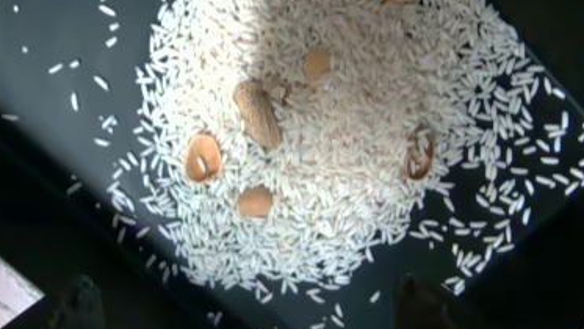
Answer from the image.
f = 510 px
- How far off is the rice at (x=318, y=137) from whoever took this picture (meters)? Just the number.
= 0.195
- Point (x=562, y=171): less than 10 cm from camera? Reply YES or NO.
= NO
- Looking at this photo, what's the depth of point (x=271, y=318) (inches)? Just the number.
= 8.7
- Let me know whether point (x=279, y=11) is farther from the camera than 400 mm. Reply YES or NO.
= NO
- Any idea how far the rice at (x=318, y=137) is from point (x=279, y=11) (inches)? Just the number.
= 1.9
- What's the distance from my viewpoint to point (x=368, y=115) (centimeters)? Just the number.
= 19.4
